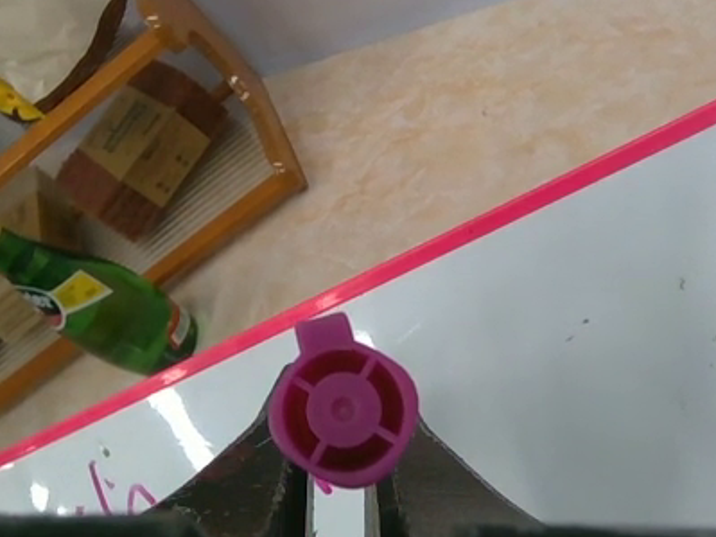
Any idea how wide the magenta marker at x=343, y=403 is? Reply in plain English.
My estimate is 1.8 cm.
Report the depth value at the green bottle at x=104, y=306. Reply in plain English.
That's 48.7 cm.
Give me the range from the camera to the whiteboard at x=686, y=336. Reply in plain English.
It's roughly 18.9 cm from the lens.
